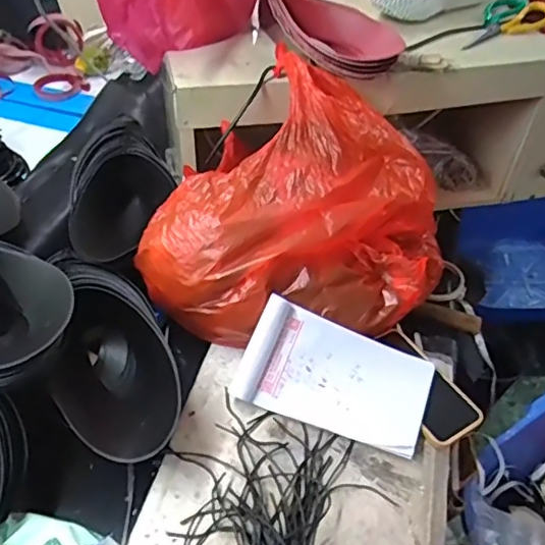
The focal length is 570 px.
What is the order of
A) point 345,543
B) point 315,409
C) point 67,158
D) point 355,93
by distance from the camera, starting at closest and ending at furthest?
point 345,543
point 315,409
point 355,93
point 67,158

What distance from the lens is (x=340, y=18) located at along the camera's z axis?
0.860m

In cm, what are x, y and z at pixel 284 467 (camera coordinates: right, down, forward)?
(1.4, 21.7, 64.1)

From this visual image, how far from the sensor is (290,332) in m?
0.708

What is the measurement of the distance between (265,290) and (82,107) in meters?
0.661

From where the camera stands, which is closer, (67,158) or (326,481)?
(326,481)

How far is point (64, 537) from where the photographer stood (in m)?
0.538

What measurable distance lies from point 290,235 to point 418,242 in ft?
0.714

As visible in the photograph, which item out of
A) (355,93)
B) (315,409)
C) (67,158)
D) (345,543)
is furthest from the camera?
(67,158)

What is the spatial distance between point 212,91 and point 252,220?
0.204m

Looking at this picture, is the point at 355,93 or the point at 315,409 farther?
the point at 355,93

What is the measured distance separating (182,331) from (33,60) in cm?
75.9

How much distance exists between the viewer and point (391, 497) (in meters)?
0.627

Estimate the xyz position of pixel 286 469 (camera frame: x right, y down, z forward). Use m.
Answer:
(0.016, 0.219, 0.640)

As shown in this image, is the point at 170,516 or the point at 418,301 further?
the point at 418,301

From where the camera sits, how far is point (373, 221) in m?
0.736

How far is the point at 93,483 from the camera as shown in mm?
661

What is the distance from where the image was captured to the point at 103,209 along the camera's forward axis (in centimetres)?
85.6

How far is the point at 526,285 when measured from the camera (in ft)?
6.119

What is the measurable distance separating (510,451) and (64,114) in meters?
0.994

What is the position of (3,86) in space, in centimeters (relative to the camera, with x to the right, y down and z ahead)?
(-52.8, -36.6, 112.8)

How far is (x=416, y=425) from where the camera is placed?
67.1 centimetres

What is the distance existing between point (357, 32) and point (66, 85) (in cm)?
62.0
